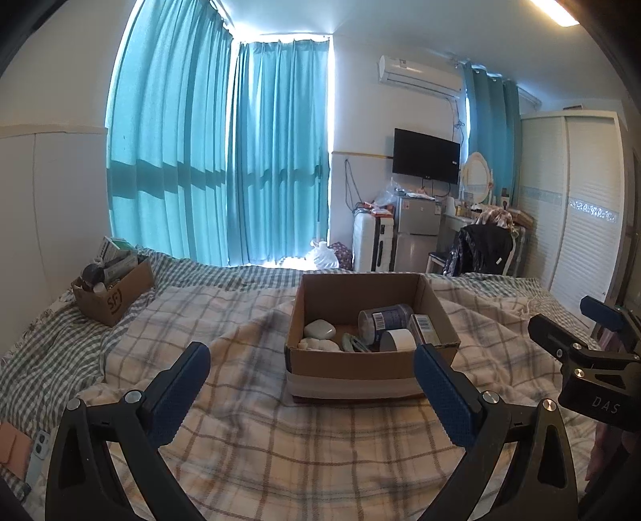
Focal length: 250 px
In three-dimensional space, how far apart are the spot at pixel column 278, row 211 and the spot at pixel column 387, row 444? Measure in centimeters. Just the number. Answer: 228.4
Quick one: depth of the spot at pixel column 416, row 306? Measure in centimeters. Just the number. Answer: 41.6
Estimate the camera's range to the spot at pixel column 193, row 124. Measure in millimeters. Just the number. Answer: 1243
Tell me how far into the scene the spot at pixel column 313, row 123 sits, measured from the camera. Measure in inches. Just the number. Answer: 80.2
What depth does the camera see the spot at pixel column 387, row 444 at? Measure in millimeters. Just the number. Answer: 240
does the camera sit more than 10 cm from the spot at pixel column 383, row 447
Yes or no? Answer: yes
